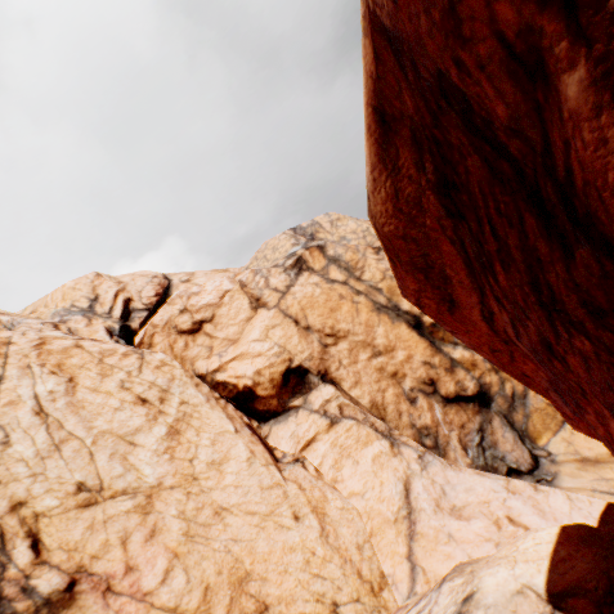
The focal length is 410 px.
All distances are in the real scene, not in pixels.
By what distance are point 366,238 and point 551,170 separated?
90.7 ft

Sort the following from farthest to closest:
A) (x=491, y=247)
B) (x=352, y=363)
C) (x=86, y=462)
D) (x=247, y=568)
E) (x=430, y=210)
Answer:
1. (x=352, y=363)
2. (x=86, y=462)
3. (x=247, y=568)
4. (x=430, y=210)
5. (x=491, y=247)

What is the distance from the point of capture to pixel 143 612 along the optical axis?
10318mm

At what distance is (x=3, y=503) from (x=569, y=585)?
1393 centimetres

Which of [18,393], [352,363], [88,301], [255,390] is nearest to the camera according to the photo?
[18,393]

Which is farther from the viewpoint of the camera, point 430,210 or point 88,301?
point 88,301

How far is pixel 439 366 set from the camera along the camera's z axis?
22.6 metres

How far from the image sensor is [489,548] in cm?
1212

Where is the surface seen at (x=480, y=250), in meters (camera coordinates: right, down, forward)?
(1.37, -0.45, 3.28)

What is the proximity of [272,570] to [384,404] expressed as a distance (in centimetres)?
1011

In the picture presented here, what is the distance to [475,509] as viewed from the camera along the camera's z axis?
13651 millimetres

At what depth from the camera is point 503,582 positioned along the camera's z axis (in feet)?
26.2

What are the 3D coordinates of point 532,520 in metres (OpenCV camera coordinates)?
(6.72, 6.38, 12.46)

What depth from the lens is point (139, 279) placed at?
27078 mm

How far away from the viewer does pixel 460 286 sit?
13.0 feet

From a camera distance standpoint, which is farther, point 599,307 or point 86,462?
point 86,462

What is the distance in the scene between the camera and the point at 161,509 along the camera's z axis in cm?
1326

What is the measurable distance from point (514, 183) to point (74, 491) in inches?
583

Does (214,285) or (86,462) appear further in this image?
(214,285)

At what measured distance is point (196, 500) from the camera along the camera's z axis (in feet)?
45.6

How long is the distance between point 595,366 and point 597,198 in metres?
1.38

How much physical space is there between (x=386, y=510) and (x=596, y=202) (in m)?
14.9

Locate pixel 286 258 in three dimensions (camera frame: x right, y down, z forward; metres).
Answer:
(-1.31, -3.09, 25.87)
